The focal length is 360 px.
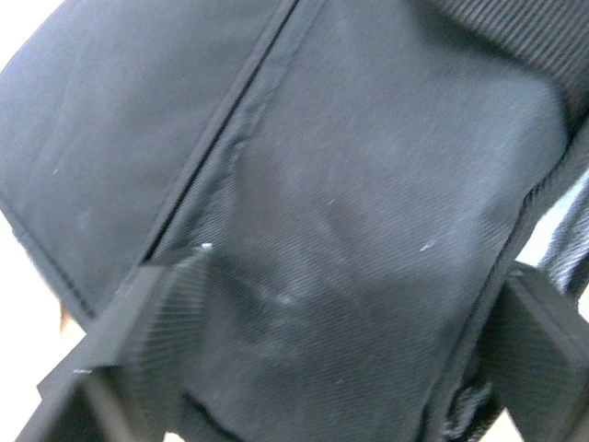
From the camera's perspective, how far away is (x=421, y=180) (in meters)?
0.090

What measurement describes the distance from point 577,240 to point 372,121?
58 millimetres

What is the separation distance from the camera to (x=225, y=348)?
0.333ft

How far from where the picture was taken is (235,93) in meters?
0.117

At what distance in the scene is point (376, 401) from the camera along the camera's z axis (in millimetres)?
87

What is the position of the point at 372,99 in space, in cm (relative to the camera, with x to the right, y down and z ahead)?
(2.2, -3.5, 10.1)

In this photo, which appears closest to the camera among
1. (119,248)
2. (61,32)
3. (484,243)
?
(484,243)

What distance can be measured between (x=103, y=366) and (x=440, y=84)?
3.92 inches

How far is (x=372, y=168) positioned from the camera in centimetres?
9.6

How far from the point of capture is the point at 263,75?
115 millimetres

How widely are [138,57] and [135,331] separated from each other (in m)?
0.122

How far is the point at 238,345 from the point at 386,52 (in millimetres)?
93

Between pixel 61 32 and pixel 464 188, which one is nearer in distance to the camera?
pixel 464 188

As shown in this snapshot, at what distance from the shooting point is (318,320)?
0.306 ft

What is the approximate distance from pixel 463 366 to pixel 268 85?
0.095m

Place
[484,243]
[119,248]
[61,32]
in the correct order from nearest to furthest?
[484,243] < [119,248] < [61,32]

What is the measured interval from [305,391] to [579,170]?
0.083 meters

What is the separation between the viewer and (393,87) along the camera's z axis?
0.327 feet

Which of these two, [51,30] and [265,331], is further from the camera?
[51,30]

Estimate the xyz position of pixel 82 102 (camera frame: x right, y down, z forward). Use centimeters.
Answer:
(-9.4, -5.4, 16.0)

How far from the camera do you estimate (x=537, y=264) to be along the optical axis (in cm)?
8.8

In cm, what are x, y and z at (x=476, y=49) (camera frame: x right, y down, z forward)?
(4.7, -4.5, 9.2)

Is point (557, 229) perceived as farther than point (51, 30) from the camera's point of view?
No
